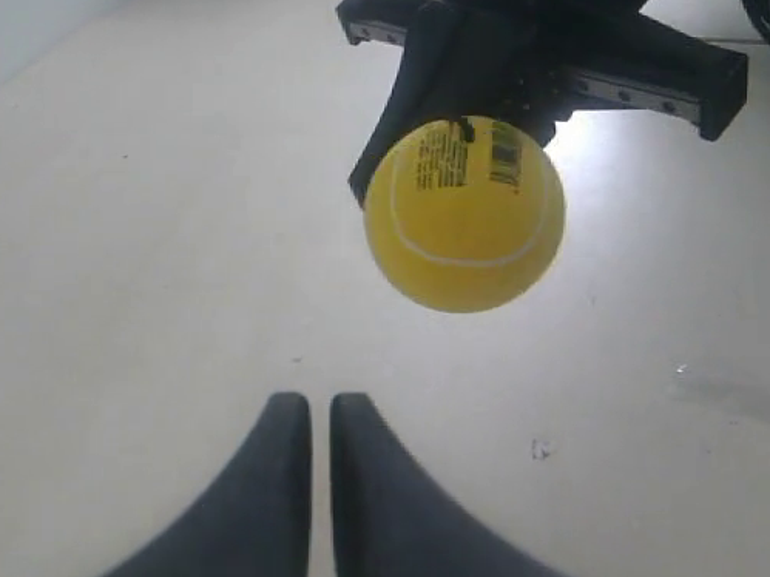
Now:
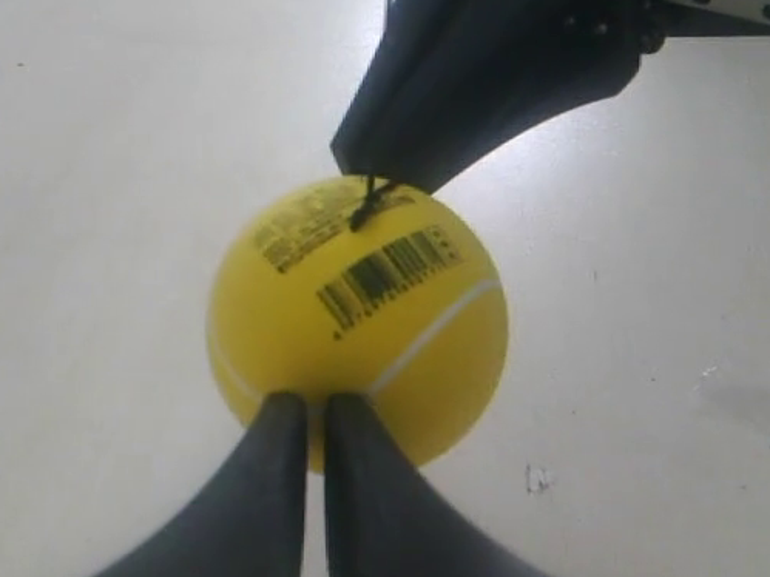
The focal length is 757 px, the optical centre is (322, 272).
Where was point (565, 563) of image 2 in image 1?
[561, 507]
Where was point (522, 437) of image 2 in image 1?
[528, 420]
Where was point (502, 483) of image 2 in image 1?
[512, 453]
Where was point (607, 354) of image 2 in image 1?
[598, 357]
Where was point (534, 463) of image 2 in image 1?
[538, 438]
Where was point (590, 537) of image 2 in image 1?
[581, 489]
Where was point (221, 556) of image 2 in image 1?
on the gripper
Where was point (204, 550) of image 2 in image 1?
on the gripper
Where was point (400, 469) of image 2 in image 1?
on the gripper
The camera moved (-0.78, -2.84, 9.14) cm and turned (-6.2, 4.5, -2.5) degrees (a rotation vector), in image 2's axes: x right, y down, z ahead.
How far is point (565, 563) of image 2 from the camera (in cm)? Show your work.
Match in image 1: (561, 507)
Lens distortion: small
With the camera's turn undone = (561, 507) rotated by (6.2, -4.5, 2.5) degrees = (483, 424)
Parallax in y = 424 - 563 = -139 px
Pixels from centre = 424 - 272 = 152 px
Depth = (focal length * move down - pixels from centre * move ahead) / parallax = (757 * (-2.84) - 152 * 9.14) / (-139) = (-2149.88 - 1389.28) / (-139) = -3539.16 / (-139) = 25.5 cm
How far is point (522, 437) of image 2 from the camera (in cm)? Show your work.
Match in image 1: (528, 420)
Lens distortion: small
With the camera's turn undone = (528, 420) rotated by (6.2, -4.5, 2.5) degrees = (458, 342)
Parallax in y = 342 - 437 = -95 px
Pixels from centre = 342 - 272 = 70 px
Depth = (focal length * move down - pixels from centre * move ahead) / parallax = (757 * (-2.84) - 70 * 9.14) / (-95) = (-2149.88 - 639.8) / (-95) = -2789.68 / (-95) = 29.4 cm
